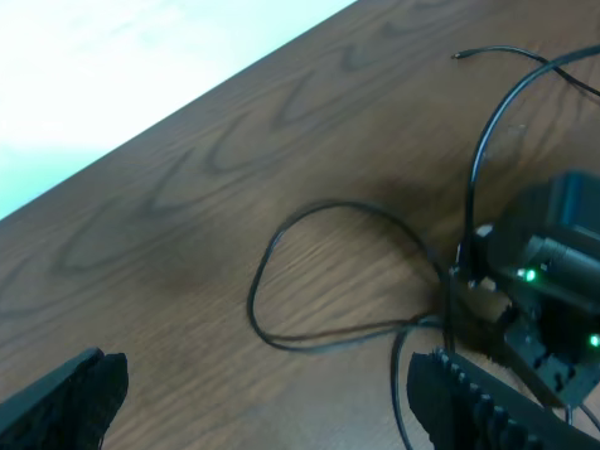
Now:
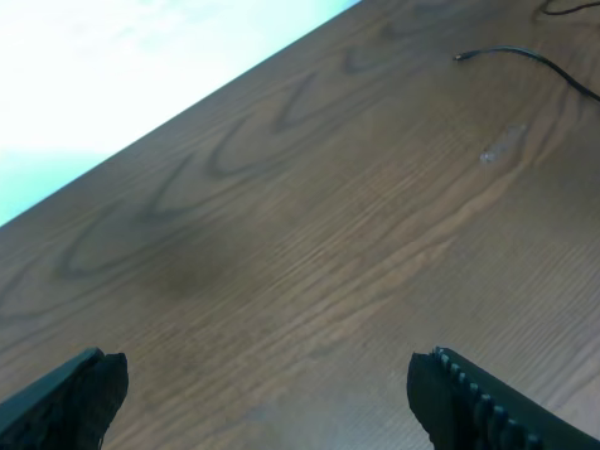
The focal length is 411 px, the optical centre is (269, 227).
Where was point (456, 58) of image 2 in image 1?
[455, 56]
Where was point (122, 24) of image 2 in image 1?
[120, 20]
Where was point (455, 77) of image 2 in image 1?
[454, 76]
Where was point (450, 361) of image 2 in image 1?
on the gripper
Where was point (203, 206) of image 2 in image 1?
[201, 203]
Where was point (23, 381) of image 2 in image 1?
[19, 377]
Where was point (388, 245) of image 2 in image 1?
[386, 243]
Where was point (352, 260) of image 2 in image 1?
[349, 258]
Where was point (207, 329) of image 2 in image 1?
[204, 327]
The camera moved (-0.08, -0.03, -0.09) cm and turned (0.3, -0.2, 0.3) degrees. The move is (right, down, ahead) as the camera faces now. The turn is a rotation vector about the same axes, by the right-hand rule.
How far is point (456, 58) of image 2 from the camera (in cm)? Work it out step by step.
Same point in image 1: (455, 56)
Lens distortion: small
Without the rotation = (455, 56) rotated by (-0.3, 0.2, -0.3) degrees = (455, 57)
Shift in x = 455 - 456 = -1 px, too small to triangulate
Depth ≈ 56.5 cm
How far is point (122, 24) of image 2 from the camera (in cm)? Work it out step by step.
Same point in image 1: (120, 20)
Lens distortion: small
Without the rotation = (120, 20) rotated by (-0.3, 0.2, -0.3) degrees = (121, 24)
Shift in x = 121 - 122 = -1 px, too small to triangulate
Depth ≈ 41.3 cm
